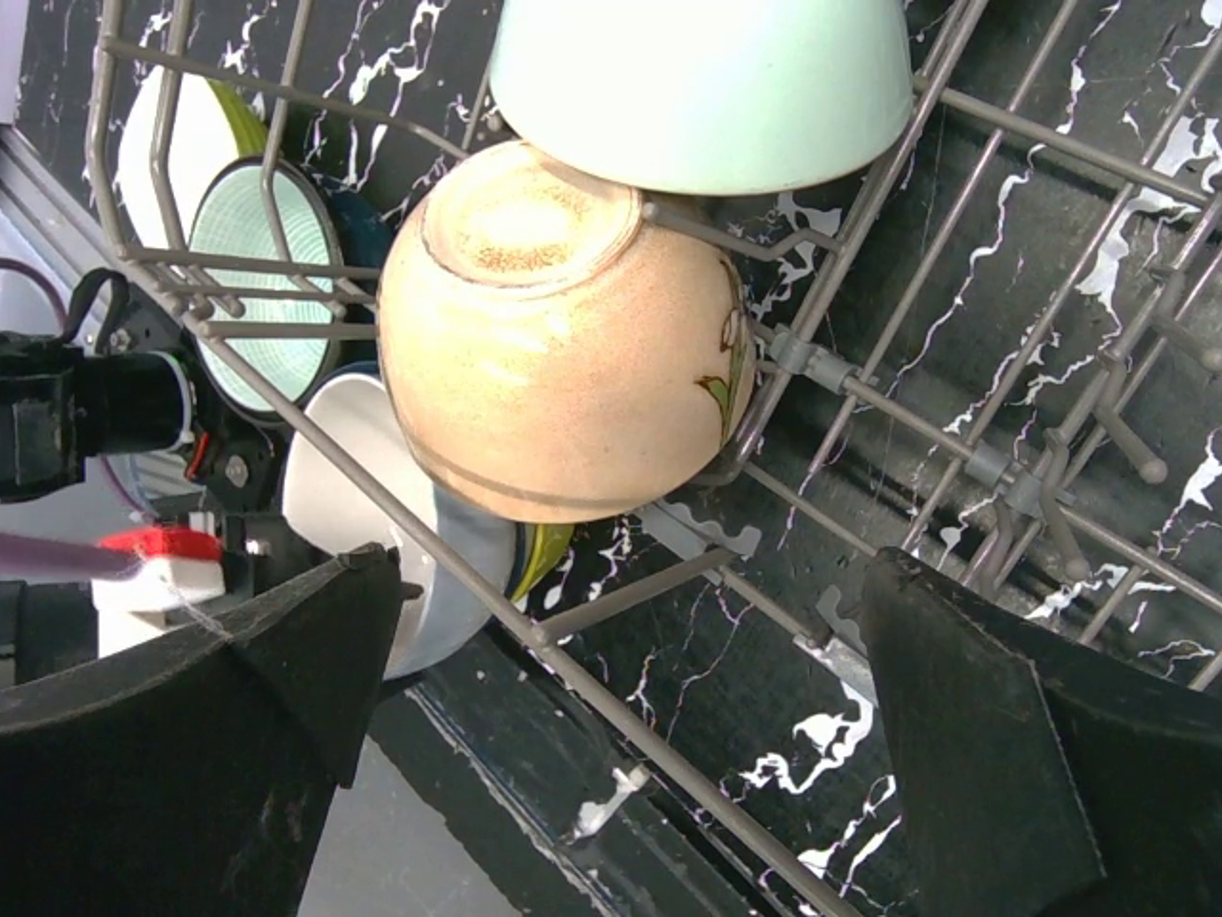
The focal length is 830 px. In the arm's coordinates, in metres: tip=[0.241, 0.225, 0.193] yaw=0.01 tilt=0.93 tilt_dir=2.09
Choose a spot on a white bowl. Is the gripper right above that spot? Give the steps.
White bowl: pixel (692, 96)
Spot straight below the gripper: (910, 471)
Offset right in the picture: about -0.016 m
Offset up in the picture: about 0.099 m
Picture right, in the arm's axes = (cos(yaw), sin(yaw)) = (cos(0.01), sin(0.01)) = (1.000, 0.010)
Picture up, in the arm's axes = (-sin(yaw), cos(yaw)) = (-0.010, 1.000)
Move = offset right * picture right + offset up * picture up = -0.016 * (1.000, 0.010) + 0.099 * (-0.010, 1.000) = (-0.017, 0.099) m
New position = tip + move = (0.241, 0.225) + (-0.017, 0.099) = (0.224, 0.324) m
Distance to move = sqrt((-0.017)^2 + 0.099^2) = 0.100 m
Lined up (within 0.02 m)? 0.100 >= 0.02, so no
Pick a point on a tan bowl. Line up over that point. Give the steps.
Tan bowl: pixel (562, 316)
Spot straight below the gripper: (910, 471)
Offset right in the picture: about -0.046 m
Offset up in the picture: about 0.048 m
Picture right, in the arm's axes = (cos(yaw), sin(yaw)) = (cos(0.01), sin(0.01)) = (1.000, 0.010)
Picture up, in the arm's axes = (-sin(yaw), cos(yaw)) = (-0.010, 1.000)
Move = offset right * picture right + offset up * picture up = -0.046 * (1.000, 0.010) + 0.048 * (-0.010, 1.000) = (-0.046, 0.048) m
New position = tip + move = (0.241, 0.225) + (-0.046, 0.048) = (0.195, 0.273) m
Distance to move = sqrt((-0.046)^2 + 0.048^2) = 0.066 m
Already lined up (within 0.02 m)? 0.066 >= 0.02, so no
